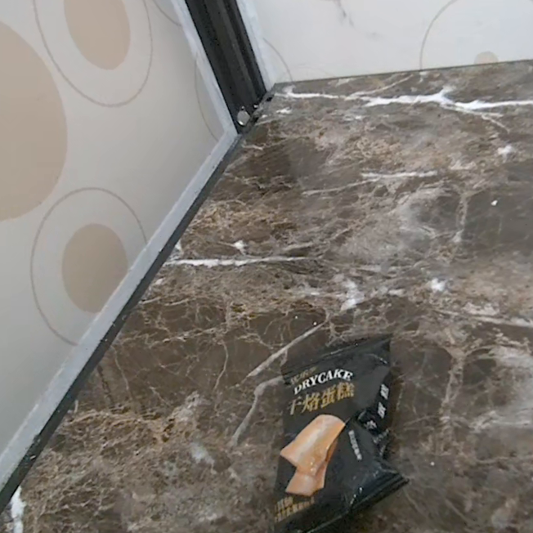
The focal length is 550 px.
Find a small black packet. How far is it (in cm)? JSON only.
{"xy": [338, 477], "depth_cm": 19.5}
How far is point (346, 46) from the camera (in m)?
0.47
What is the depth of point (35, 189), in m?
0.34
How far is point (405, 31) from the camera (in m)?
0.44
